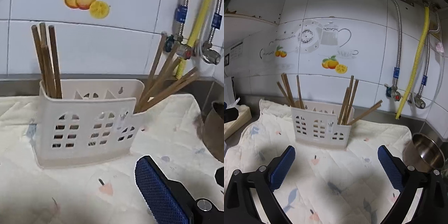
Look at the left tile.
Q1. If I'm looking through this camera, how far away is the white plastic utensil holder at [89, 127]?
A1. 35.2 cm.

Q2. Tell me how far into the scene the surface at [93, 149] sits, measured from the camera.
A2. 38.8 cm.

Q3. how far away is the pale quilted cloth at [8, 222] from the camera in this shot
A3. 25.7 cm.

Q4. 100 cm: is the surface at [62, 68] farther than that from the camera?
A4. No.

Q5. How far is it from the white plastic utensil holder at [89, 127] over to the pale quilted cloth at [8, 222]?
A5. 19.1 cm.

